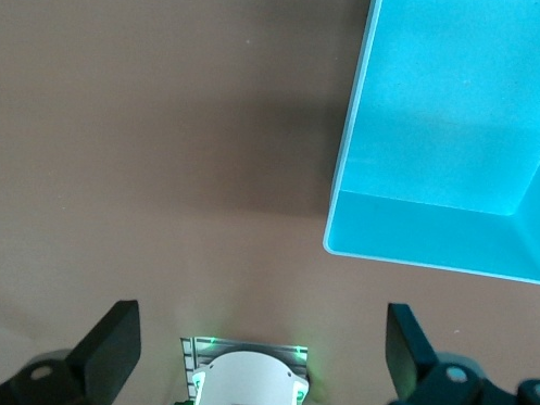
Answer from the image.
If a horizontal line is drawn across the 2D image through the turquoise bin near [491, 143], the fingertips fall below it.
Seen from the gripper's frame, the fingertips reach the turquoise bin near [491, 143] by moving 23 cm right, 4 cm up and 29 cm forward.
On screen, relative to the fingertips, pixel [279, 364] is lower.
